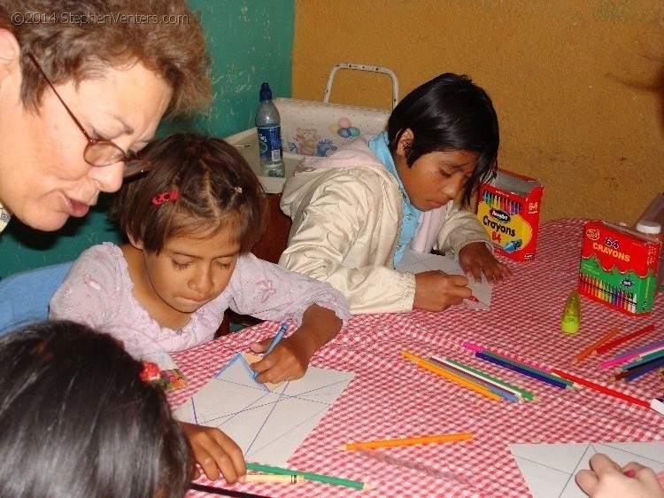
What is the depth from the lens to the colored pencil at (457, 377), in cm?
133.4
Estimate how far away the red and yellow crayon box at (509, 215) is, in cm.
197.9
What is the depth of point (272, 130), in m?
2.75
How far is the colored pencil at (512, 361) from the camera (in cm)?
141.8
